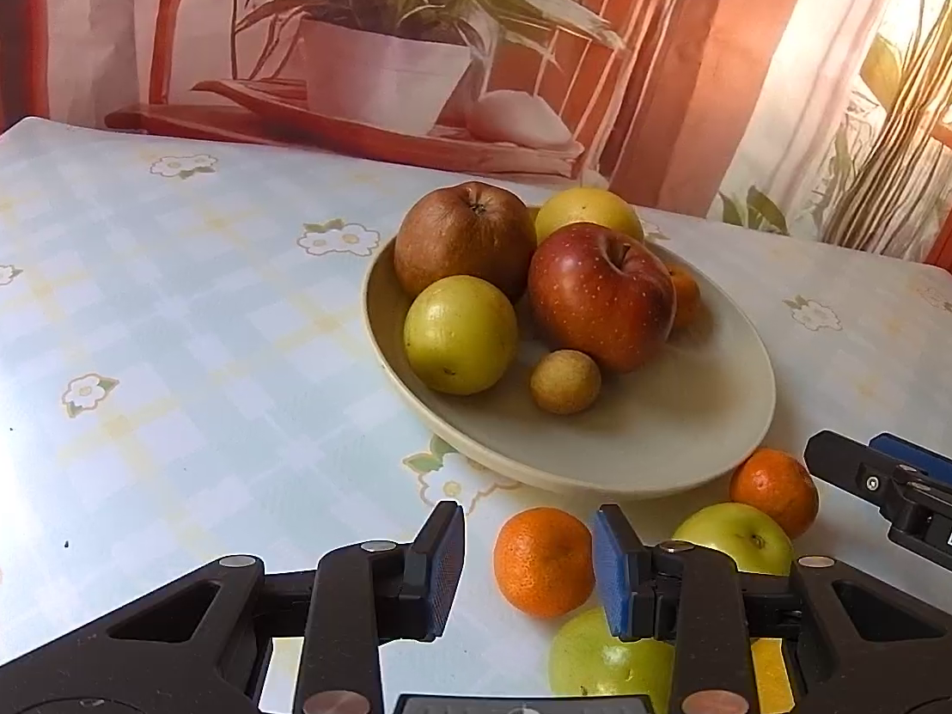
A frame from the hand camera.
Which is farther from the spot the photo was taken from, the red apple at pixel column 602, row 298 or the yellow fruit at pixel column 578, row 204?
Answer: yellow fruit
How far should the jaws open to grab the red apple at pixel column 602, row 298? In cm, please. Digits only.
Answer: 6.5
how far away is the beige plate at pixel column 678, row 422 from the camera in this shot
In cm, please. Digits only.
Answer: 28.6
